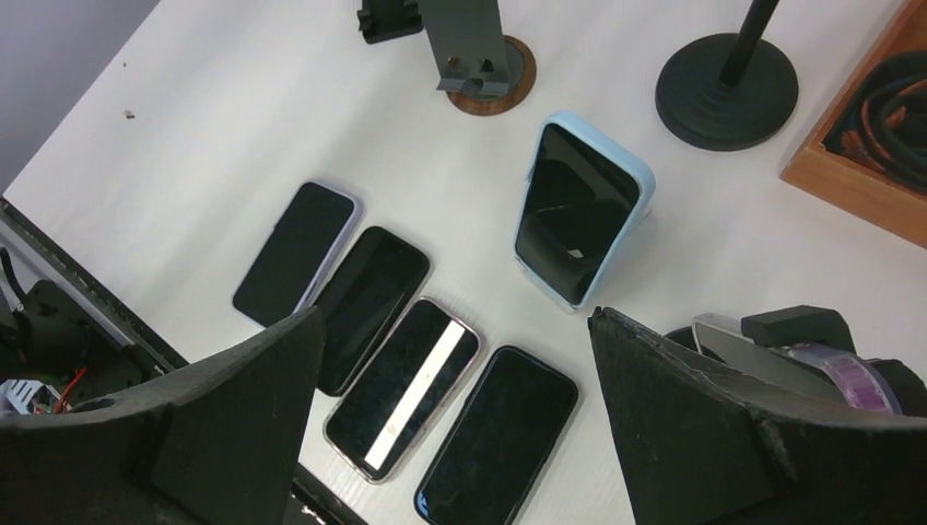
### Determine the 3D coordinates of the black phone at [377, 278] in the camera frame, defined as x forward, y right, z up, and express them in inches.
(16.9, -3.0, -0.5)

